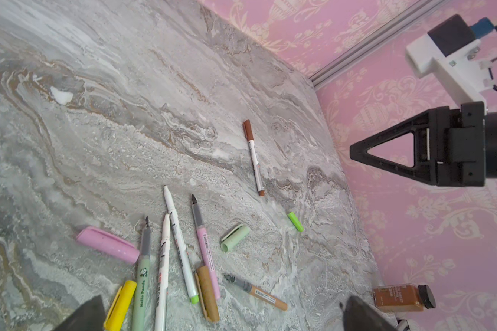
Query: Scanning the image from right to left, would you reach the marble after or before the gripper?
Result: after
Query: Suppose a fan blew on the marble from the side that faces the centre of the picture. Which way would it get pushed, right or left?
Result: left
